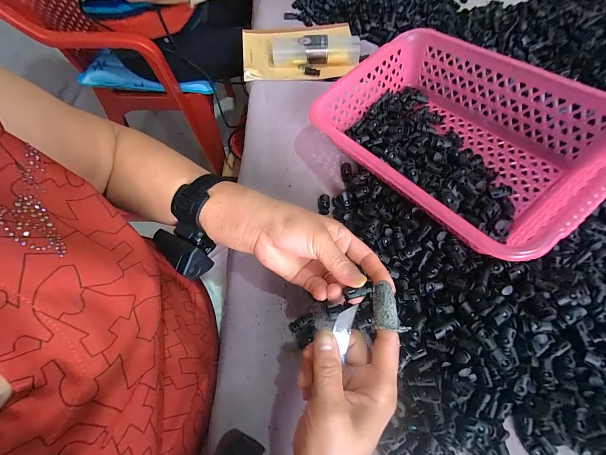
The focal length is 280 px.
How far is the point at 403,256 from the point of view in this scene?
34.0cm

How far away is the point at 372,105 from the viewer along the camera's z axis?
0.43m

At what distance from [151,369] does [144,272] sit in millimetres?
69

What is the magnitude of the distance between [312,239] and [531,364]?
0.25 meters

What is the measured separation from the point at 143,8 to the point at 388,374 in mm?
809

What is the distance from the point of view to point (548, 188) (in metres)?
0.34

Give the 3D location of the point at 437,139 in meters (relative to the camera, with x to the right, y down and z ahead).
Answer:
(0.176, -0.115, 0.372)

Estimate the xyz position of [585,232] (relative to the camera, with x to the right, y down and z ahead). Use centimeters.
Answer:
(31.7, 0.6, 31.9)

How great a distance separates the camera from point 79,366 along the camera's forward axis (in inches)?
7.01

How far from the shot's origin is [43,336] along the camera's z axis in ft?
0.56

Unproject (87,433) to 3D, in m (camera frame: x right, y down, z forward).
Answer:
(-0.121, 0.115, 0.160)

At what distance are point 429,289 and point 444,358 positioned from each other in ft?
0.23

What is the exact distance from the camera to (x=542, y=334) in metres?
0.28

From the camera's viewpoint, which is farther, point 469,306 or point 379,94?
point 379,94

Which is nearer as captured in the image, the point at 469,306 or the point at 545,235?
the point at 545,235

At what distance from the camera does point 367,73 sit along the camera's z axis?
40.2 cm

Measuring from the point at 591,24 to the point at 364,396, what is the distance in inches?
24.41

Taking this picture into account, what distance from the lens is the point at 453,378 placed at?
28.0cm

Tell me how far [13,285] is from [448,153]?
422 millimetres

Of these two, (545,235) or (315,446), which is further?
(545,235)

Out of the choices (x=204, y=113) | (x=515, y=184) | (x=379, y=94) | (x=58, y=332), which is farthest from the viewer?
(x=204, y=113)

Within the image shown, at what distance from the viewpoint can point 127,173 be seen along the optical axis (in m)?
0.28

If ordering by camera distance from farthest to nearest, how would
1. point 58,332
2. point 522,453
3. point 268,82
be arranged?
point 268,82
point 522,453
point 58,332
